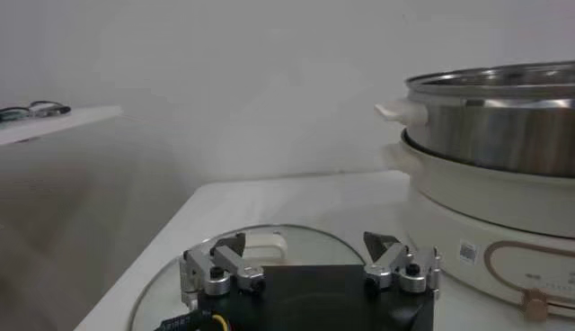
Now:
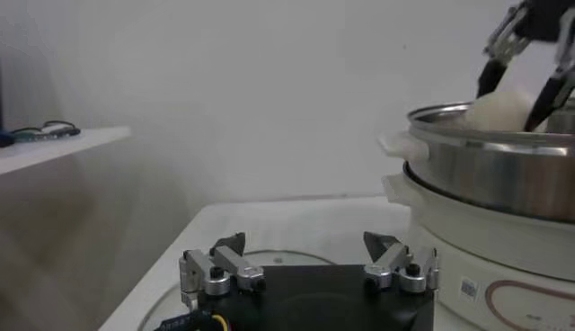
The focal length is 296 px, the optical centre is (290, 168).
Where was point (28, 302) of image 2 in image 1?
[29, 286]
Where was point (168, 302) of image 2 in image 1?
[165, 277]
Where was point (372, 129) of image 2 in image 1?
[369, 104]
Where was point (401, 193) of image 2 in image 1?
[399, 161]
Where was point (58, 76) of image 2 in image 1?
[44, 54]
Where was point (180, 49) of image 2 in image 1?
[170, 23]
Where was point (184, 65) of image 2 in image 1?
[175, 40]
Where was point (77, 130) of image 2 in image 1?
[67, 108]
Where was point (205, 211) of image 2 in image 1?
[201, 190]
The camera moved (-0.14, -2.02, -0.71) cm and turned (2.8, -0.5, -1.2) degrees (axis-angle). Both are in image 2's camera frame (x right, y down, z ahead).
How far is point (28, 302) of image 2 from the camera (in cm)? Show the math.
In image 1: (29, 286)
Lens distortion: small
Without the rotation = (29, 286) rotated by (-2.8, 0.5, 1.2) degrees = (26, 297)
Parallax in y = 297 − 302 = -5 px, too small to triangulate
Depth ≈ 86.4 cm
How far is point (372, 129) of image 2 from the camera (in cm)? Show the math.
In image 1: (369, 104)
Lens distortion: small
Without the rotation = (369, 104) rotated by (-2.8, 0.5, 1.2) degrees = (372, 121)
Parallax in y = 121 − 129 = -8 px, too small to triangulate
Depth ≈ 66.2 cm
